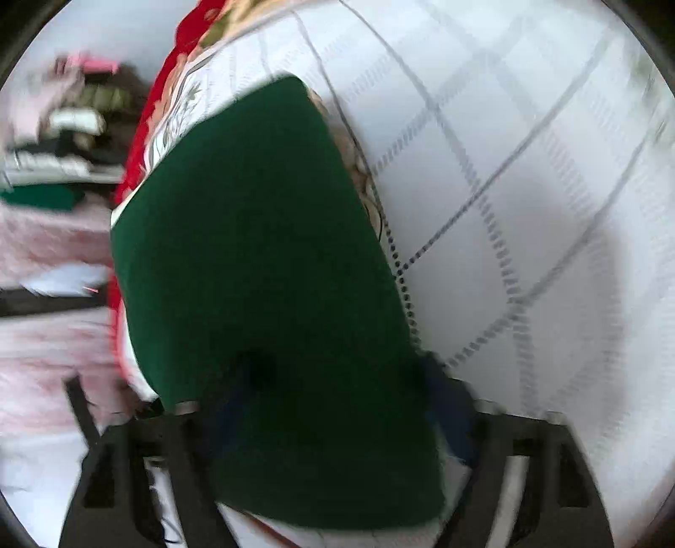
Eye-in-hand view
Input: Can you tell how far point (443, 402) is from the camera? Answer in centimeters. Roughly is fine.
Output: 8cm
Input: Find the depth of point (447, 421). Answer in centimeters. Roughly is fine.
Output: 7cm
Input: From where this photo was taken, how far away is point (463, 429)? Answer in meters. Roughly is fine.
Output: 0.06m
